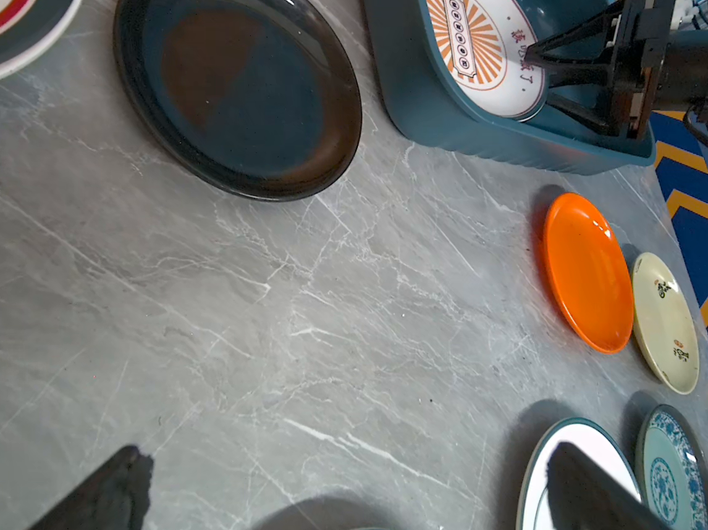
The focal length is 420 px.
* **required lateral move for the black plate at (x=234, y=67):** left
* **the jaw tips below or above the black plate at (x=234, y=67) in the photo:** below
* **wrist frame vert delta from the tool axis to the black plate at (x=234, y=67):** up 5.7 cm
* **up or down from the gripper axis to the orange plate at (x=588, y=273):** down
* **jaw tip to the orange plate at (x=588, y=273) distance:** 42.3 cm
